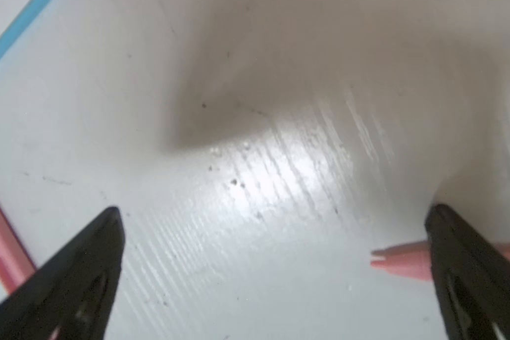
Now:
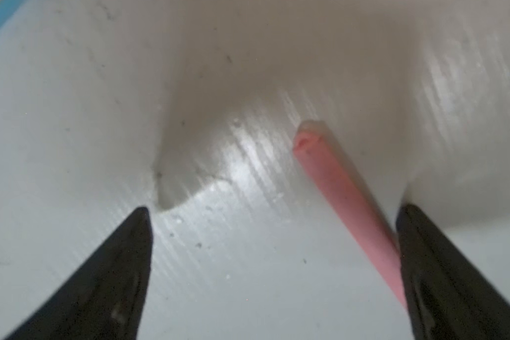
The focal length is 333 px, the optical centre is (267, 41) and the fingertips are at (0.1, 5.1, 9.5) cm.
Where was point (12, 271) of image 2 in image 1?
[71, 192]
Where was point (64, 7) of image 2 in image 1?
out of view
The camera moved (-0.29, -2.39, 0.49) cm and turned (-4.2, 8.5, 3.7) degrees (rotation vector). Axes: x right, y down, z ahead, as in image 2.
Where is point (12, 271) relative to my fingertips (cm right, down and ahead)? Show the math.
In image 1: (71, 192)
Lens distortion: small
Without the rotation = (71, 192) rotated by (4.2, -8.5, -3.7) degrees = (17, 192)
Parallax in y = 192 - 271 = -79 px
Pixels from centre = 192 - 41 = 151 px
Depth = (focal length * move down - pixels from centre * move ahead) / parallax = (333 * (-2.39) - 151 * 0.49) / (-79) = (-795.87 - 73.99) / (-79) = -869.86 / (-79) = 11.0 cm
Right of the camera ~ -8.5 cm
Down from the camera ~ 7.1 cm
From the fingertips = (right, down, depth) - fingertips = (-8.5, 7.1, 11.0) - (0.1, 5.1, 9.5) = (-8.6, 2.0, 1.5) cm
Between the fingers? no
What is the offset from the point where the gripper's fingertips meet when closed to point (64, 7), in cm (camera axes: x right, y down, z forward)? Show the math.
In image 1: out of view, so can't triangulate
Depth ~ 8.4 cm
Right of the camera = (x - centre x) * depth / focal length = (64 - 267) * 8.4 / 333 = -5.1 cm
Down from the camera = (y - centre y) * depth / focal length = (7 - 41) * 8.4 / 333 = -0.9 cm
From the fingertips = (right, down, depth) - fingertips = (-5.1, -0.9, 8.4) - (0.1, 5.1, 9.5) = (-5.2, -6.0, -1.1) cm
Between the fingers? no
